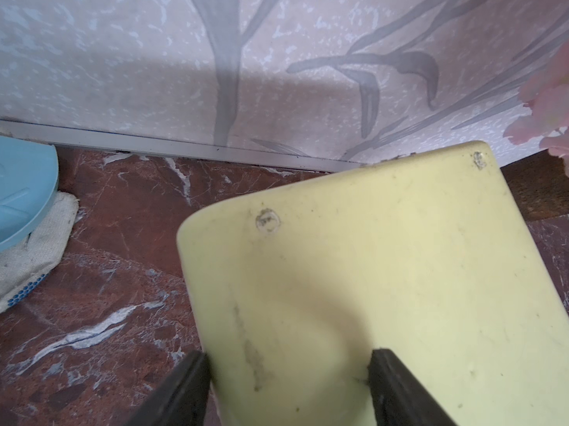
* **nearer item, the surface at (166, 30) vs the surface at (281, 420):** surface at (281, 420)
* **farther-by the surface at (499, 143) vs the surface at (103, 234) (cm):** 15.9
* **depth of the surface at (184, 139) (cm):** 36.7
